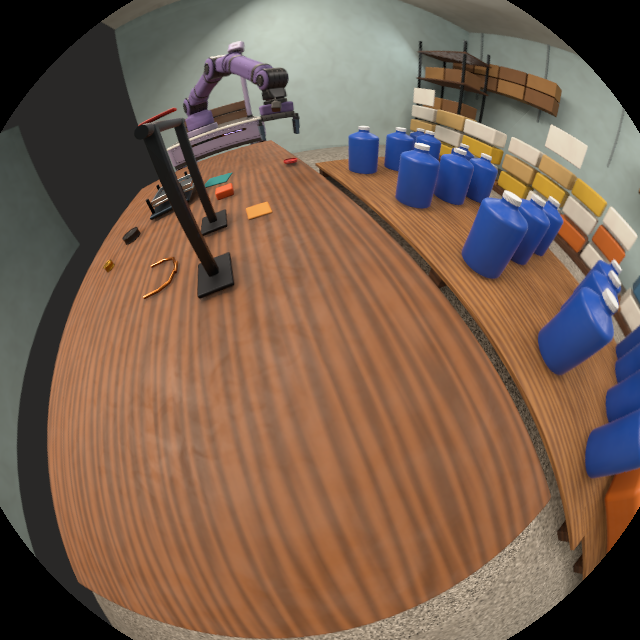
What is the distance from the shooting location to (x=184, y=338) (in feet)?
0.862

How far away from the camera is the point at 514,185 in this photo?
6.559 feet

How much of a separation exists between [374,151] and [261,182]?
76.35 inches

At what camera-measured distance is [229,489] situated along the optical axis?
0.163 metres

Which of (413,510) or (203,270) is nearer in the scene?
(413,510)

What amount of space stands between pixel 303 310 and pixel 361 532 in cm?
25.6

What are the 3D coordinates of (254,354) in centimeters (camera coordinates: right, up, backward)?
(-7.5, -3.9, -24.6)

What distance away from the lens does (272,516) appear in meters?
0.149

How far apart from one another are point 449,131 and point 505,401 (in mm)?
4377

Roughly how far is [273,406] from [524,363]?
4.127ft

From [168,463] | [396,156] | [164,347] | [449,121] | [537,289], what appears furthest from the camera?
[449,121]

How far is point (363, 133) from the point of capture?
1.644 m

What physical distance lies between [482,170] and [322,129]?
115.58 inches

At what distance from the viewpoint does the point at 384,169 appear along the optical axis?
2098 mm

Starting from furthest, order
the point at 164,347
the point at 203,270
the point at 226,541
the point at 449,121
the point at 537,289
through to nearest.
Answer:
the point at 449,121
the point at 537,289
the point at 203,270
the point at 164,347
the point at 226,541

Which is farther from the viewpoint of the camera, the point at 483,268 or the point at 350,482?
the point at 483,268

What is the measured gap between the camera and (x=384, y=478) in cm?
16.5

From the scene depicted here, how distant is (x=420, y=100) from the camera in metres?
1.928

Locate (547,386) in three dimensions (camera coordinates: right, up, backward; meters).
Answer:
(1.207, -0.353, -0.702)

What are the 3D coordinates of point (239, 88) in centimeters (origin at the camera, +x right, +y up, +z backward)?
(-122.8, 353.1, -191.4)

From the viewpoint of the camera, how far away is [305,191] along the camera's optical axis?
0.465 m

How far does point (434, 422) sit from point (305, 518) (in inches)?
6.19

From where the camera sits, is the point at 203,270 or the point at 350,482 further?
the point at 203,270
